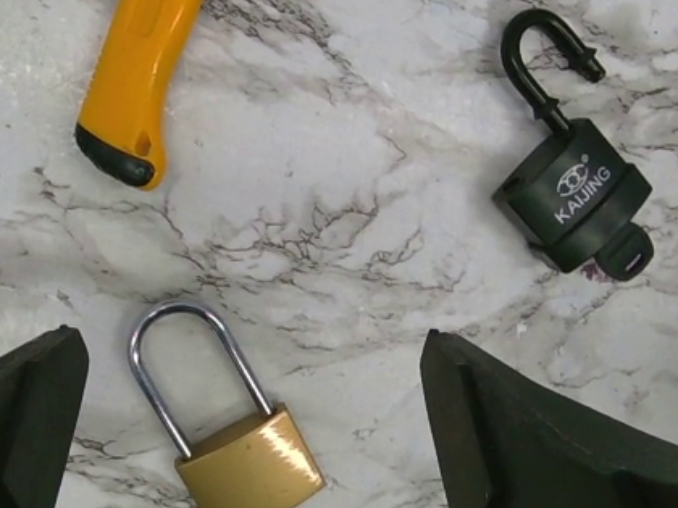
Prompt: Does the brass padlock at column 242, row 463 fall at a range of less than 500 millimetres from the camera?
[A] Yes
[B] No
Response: A

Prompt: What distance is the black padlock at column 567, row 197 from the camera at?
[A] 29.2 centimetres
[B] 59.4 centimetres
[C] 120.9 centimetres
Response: A

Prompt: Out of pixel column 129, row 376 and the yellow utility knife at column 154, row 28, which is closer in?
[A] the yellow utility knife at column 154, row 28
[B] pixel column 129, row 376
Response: A

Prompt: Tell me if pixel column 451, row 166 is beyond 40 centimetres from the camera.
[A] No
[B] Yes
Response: A

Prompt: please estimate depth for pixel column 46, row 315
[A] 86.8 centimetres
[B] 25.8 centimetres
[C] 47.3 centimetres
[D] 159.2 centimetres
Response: B

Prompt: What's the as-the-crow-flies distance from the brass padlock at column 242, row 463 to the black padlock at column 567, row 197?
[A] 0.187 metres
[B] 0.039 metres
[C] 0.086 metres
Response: A

